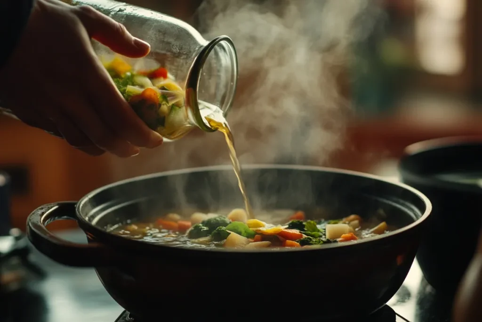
Q: If you measured from the camera, how much farther would the point at (321, 195) be than the pot rim at (210, 253)?
(A) 7.9 cm
(B) 54.5 cm
(C) 28.6 cm
(D) 15.0 cm
A: C
Q: Checking: how far is the green vegetable piece at (241, 229) from my camera right now?
(A) 113.0 cm
(B) 78.8 cm
(C) 162.1 cm
(D) 54.9 cm
A: B
Q: farther from camera: the point at (220, 171) than the point at (106, 275)?
(A) No
(B) Yes
A: B
Q: what depth is the point at (123, 272) at
(A) 41.9 cm
(B) 66.5 cm
(C) 105.4 cm
A: B
Q: how far the green vegetable piece at (241, 229) from the pot rim at (210, 253)
(A) 154.0 cm
(B) 34.9 cm
(C) 16.6 cm
(D) 73.3 cm
A: C
